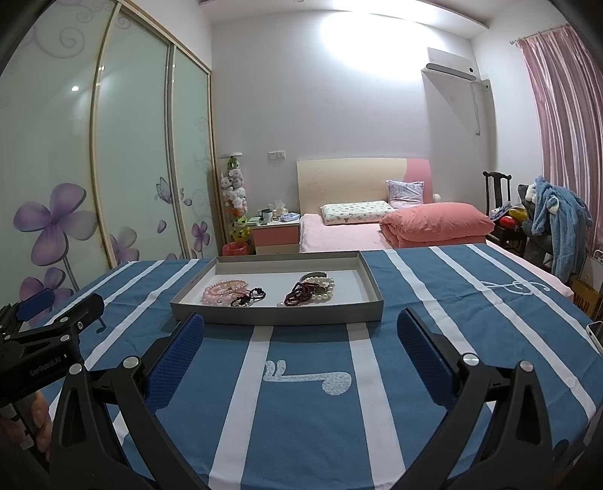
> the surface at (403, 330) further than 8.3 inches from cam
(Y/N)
N
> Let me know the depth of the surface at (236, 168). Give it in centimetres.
Approximately 215.8 centimetres
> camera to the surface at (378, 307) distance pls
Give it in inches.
Approximately 11.7 inches
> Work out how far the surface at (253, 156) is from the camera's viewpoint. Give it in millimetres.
Approximately 2273 millimetres
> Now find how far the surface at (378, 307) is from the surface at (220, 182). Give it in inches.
Approximately 92.5 inches
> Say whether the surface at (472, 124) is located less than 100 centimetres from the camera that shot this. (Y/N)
N
